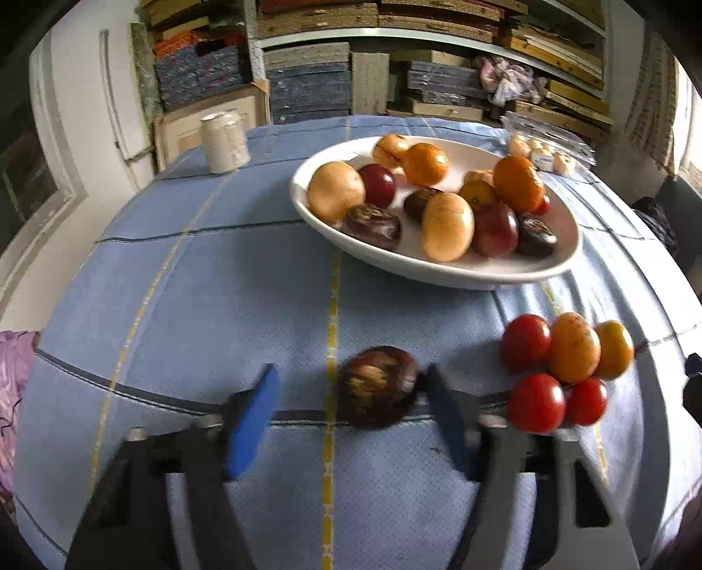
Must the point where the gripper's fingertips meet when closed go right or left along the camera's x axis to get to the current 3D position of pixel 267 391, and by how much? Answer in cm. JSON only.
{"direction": "left", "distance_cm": 3.2}

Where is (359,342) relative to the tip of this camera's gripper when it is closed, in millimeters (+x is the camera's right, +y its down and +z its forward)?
(4, -11, 17)

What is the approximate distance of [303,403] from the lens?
0.126 meters

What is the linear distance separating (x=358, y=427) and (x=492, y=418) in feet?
0.213

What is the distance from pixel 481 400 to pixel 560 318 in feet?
0.216

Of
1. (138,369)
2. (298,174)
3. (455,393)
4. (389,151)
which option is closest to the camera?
(455,393)

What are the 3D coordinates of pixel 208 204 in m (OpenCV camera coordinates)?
(-0.164, -0.107, 0.264)

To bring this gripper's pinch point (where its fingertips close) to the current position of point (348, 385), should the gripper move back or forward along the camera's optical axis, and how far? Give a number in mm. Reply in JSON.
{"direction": "back", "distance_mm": 23}

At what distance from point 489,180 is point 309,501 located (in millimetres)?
258

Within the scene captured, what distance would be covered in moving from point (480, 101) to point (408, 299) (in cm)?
134.9

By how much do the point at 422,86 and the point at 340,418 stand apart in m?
1.338

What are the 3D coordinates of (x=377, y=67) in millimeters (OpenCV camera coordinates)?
(112, -1056, 891)

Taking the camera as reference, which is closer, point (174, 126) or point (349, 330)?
point (349, 330)

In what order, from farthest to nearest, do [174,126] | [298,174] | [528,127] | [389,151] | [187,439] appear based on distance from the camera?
[174,126] > [528,127] > [389,151] > [298,174] > [187,439]

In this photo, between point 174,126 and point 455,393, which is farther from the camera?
point 174,126

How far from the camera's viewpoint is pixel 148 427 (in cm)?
11.1

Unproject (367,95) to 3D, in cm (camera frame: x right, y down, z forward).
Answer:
(7.0, -95.3, 100.4)

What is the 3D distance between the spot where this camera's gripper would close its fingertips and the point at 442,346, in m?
0.052

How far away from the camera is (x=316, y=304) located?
166mm

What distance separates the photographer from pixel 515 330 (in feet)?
0.399

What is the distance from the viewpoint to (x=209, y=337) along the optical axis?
0.500 ft

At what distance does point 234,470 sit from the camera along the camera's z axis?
60mm

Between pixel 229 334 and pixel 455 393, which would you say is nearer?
pixel 455 393

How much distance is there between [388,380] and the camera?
10.5cm

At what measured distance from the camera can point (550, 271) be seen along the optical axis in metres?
0.125

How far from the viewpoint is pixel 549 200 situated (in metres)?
0.202

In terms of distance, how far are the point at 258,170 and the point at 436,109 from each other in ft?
3.635
